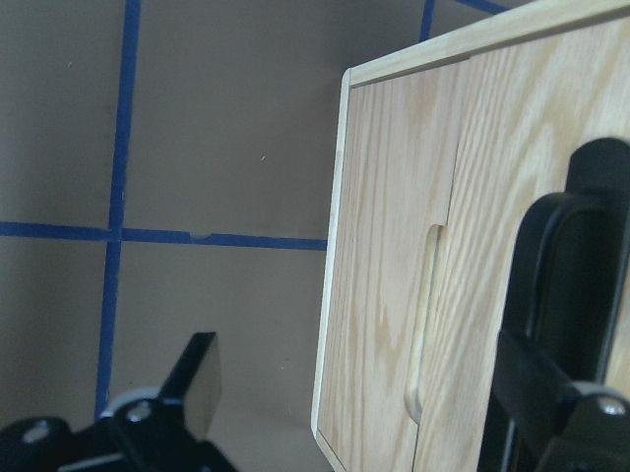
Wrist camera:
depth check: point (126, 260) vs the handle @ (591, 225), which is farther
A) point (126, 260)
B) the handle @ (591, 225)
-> A
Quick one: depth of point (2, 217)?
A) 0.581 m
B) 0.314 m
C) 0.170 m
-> B
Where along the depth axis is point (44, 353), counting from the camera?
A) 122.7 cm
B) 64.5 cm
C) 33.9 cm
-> C
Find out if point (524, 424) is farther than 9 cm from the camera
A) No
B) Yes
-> B
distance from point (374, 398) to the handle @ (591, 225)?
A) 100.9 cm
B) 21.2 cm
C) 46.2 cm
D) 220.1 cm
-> B
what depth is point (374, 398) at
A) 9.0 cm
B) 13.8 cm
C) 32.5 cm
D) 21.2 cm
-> C
